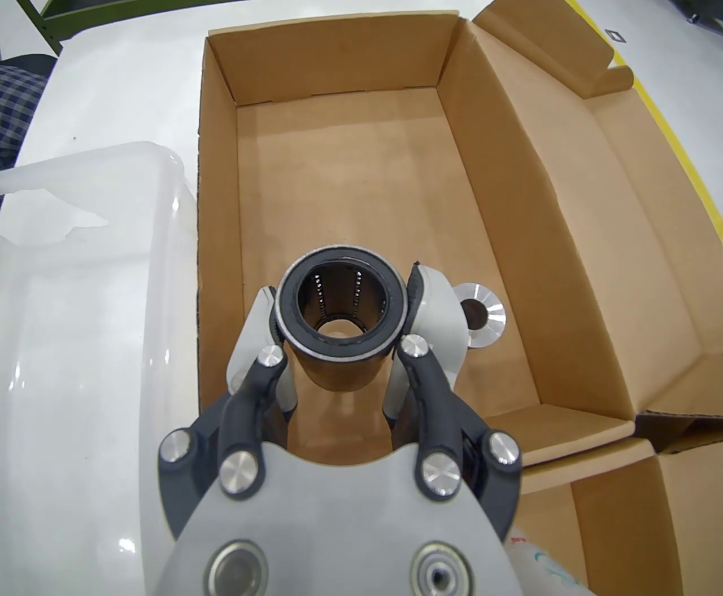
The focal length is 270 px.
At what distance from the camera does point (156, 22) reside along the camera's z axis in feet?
0.984

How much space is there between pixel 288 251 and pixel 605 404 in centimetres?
22.7

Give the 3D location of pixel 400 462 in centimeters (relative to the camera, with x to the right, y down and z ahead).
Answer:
(1.1, 3.9, 6.0)

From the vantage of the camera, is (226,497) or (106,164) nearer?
(226,497)

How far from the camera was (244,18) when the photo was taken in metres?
0.300

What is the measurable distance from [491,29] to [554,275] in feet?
0.729

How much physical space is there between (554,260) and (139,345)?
296mm

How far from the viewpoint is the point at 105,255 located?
20.7 cm

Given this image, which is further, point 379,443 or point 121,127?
point 121,127

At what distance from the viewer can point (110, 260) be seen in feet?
0.695

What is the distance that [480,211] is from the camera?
22.7 centimetres

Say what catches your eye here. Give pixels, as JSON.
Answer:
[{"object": "silver ring", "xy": [479, 314]}, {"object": "cylindrical bearing", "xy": [339, 368]}]

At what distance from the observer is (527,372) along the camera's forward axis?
0.193m

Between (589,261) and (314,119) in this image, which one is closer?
(589,261)

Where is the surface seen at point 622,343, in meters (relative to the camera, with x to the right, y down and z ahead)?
(0.146, 0.030, 0.136)

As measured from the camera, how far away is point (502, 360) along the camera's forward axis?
0.195 metres

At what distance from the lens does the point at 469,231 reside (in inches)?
8.80

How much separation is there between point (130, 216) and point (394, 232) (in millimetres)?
186
